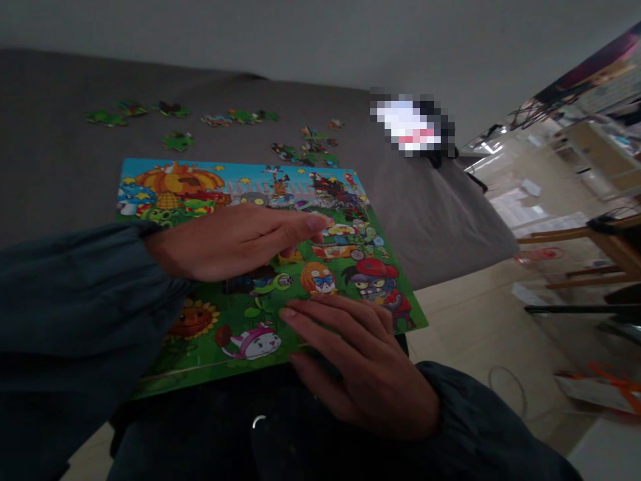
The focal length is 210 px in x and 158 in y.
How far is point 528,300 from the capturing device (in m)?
1.467

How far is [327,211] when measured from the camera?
28.6 cm

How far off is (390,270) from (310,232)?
6.33 inches

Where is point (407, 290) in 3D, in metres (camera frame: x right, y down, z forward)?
(0.101, 0.078, 0.260)

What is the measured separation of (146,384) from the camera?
0.476 feet

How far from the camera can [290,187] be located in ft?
0.934

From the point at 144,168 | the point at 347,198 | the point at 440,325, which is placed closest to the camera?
the point at 144,168

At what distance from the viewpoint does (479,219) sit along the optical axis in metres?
0.393

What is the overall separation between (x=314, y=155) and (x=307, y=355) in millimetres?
339

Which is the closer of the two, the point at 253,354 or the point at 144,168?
the point at 253,354

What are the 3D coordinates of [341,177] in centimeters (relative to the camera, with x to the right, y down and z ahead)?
(3.1, -12.7, 32.8)

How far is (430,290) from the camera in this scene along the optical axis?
1.207m

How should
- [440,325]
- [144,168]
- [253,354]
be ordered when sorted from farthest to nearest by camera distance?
[440,325], [144,168], [253,354]

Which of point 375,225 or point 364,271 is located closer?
point 364,271

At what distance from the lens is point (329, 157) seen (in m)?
0.343

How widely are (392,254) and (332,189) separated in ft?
0.471

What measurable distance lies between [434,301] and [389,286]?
1129 mm

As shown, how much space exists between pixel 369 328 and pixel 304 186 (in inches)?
9.27

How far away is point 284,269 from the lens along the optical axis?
0.225m

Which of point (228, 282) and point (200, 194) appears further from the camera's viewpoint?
point (200, 194)

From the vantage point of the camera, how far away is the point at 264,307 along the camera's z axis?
20.0 cm

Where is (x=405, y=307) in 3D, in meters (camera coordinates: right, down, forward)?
(0.094, 0.100, 0.248)

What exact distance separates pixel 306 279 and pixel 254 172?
19.5 cm
